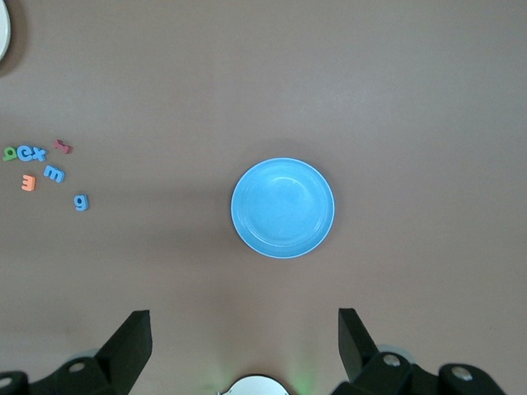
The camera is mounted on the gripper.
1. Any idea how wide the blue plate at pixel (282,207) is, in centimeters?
19.8
